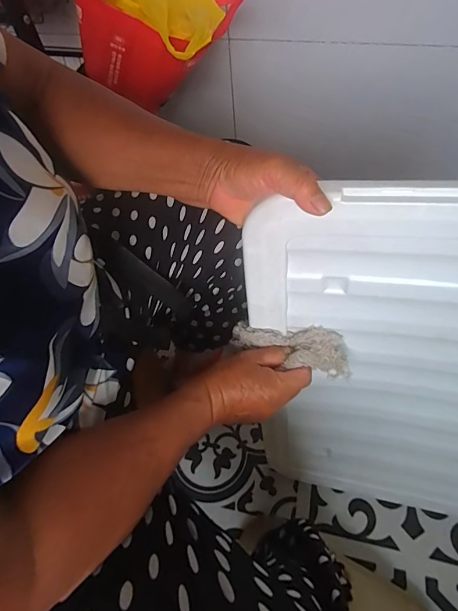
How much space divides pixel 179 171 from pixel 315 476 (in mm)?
548

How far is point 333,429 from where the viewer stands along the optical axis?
1.846ft

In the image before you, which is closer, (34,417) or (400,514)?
(34,417)

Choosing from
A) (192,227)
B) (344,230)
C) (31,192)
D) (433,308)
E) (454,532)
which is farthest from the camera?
(454,532)

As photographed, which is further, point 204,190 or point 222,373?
point 222,373

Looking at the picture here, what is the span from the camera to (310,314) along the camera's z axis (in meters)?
0.41

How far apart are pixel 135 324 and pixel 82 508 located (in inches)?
7.57

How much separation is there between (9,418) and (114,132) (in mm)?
232

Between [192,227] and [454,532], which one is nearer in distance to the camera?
[192,227]

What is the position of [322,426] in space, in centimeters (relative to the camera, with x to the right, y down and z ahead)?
(13.4, 16.1, 56.2)

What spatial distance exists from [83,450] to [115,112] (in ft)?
0.91

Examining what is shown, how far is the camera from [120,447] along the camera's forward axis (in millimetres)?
314

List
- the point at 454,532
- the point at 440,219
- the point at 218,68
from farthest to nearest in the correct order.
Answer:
1. the point at 218,68
2. the point at 454,532
3. the point at 440,219

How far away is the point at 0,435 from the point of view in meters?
0.23

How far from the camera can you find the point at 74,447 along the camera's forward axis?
1.004 ft

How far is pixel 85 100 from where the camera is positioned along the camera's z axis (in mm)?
303

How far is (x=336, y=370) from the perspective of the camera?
42.6 centimetres

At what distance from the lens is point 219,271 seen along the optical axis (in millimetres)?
549

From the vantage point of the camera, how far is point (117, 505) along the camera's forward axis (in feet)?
0.97

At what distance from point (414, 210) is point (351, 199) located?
0.05 meters

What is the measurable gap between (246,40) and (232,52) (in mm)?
40

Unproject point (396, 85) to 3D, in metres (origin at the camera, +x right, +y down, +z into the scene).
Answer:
(0.358, -0.479, 0.741)

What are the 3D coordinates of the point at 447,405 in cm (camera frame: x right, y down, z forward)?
(26.5, 11.2, 47.2)
